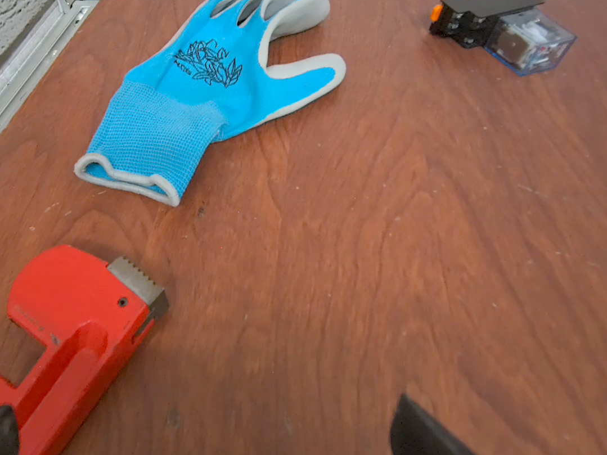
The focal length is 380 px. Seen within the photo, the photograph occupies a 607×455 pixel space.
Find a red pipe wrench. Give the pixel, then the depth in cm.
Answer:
(72, 321), 13.4 cm

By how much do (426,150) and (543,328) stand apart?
0.324 ft

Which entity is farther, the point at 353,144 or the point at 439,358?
the point at 353,144

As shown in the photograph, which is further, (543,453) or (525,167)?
(525,167)

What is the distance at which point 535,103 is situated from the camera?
273 mm

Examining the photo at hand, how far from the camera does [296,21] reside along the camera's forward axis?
0.917ft

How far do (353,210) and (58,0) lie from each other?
39.1cm

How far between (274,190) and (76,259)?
0.11 meters

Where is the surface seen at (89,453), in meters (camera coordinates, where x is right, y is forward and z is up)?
(-0.080, 0.132, -0.080)

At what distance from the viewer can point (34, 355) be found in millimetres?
145

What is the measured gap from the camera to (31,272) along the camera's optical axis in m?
0.14

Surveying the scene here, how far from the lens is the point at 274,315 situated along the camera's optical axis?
0.566 feet

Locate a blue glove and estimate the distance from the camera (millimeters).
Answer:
(203,97), 227 millimeters

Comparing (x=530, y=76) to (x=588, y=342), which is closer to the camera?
(x=588, y=342)

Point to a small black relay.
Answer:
(506, 27)

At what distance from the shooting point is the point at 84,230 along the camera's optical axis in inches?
7.09

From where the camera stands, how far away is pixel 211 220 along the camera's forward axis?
19.5cm

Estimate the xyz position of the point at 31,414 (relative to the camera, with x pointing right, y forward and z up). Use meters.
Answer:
(-0.097, 0.120, -0.063)

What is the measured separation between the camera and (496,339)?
7.20 inches

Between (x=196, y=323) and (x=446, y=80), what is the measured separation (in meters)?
0.22
